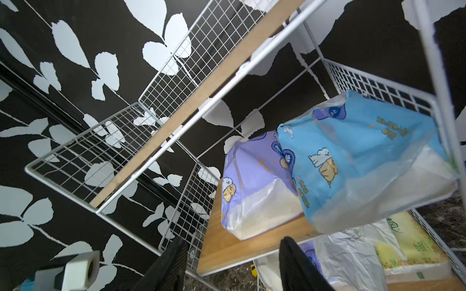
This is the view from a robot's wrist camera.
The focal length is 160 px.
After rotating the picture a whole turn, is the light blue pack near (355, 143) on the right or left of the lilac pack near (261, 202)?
Right

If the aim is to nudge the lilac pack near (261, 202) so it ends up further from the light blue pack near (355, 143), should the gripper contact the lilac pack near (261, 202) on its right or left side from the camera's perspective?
Right

